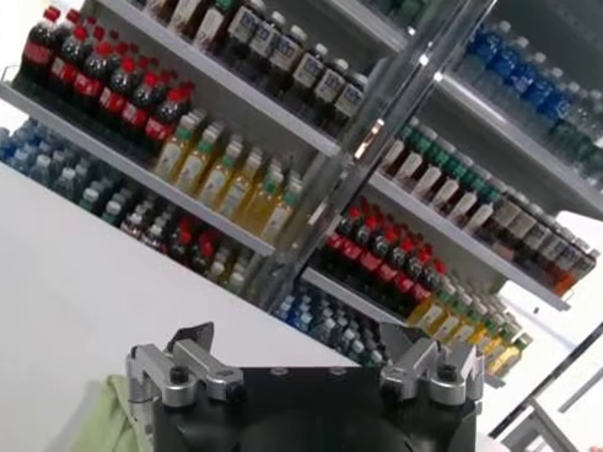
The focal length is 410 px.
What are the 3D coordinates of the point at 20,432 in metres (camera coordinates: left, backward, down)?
(0.226, -0.306, 0.166)

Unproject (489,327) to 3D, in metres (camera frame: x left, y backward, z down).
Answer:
(-0.643, -1.425, 0.348)

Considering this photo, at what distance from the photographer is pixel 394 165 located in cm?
126.6

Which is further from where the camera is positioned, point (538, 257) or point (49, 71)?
point (538, 257)

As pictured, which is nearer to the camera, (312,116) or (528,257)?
(312,116)

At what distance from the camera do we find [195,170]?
115.5 centimetres

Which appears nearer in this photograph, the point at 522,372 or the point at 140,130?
the point at 140,130

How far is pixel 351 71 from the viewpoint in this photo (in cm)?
118.0

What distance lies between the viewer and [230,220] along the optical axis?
121.2cm

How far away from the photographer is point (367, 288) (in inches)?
53.13

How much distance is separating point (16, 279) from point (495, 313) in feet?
4.765

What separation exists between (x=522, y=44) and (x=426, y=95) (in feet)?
1.233

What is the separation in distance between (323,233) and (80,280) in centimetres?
73.2

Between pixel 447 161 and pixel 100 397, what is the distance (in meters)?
1.171

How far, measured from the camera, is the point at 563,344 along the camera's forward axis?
201.2 cm

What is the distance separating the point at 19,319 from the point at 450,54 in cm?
104.4

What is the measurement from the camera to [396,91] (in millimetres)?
1057

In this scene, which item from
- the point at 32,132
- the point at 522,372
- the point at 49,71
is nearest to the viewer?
the point at 49,71

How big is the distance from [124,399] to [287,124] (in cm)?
90.6

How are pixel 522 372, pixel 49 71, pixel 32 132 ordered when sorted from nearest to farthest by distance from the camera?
pixel 49 71
pixel 32 132
pixel 522 372

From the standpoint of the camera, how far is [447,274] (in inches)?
60.49

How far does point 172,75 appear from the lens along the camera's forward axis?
130.1 cm

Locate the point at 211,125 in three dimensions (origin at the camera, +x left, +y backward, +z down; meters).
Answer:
(0.280, -1.250, -0.311)
